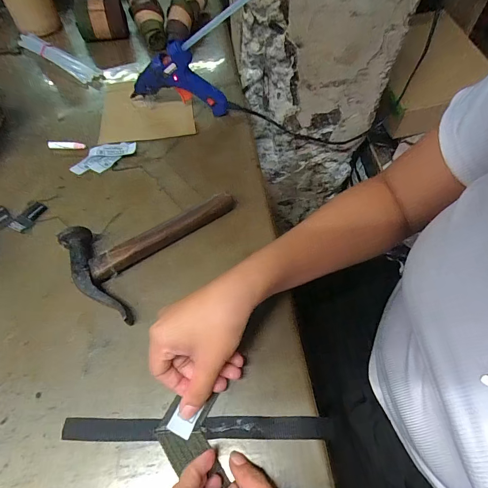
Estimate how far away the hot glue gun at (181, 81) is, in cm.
44.4
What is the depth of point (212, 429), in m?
0.266
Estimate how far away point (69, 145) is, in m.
0.439
